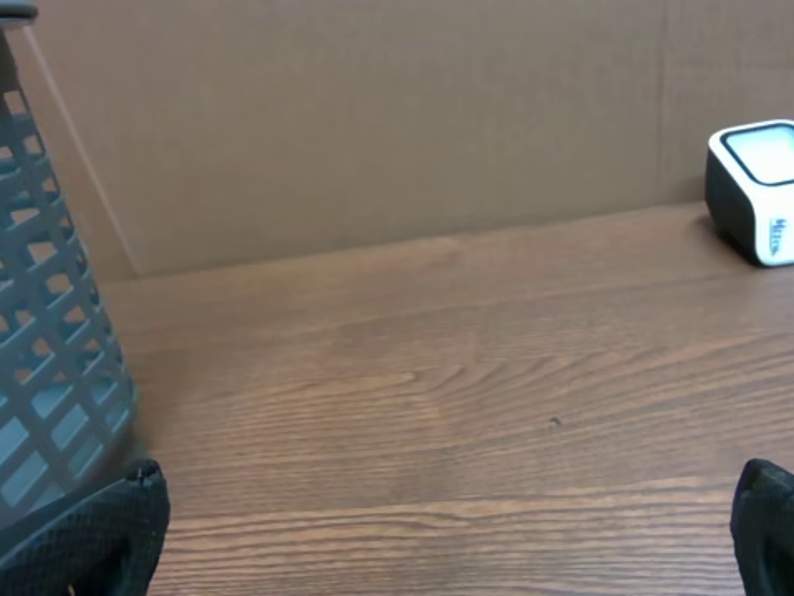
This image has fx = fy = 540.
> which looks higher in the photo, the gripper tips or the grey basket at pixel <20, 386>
the grey basket at pixel <20, 386>
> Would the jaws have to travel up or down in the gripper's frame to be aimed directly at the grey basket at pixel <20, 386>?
down
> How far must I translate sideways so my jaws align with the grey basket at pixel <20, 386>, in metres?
0.217 metres to the left
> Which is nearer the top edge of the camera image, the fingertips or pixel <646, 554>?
the fingertips
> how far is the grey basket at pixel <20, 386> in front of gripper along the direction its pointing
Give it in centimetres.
15.5 centimetres
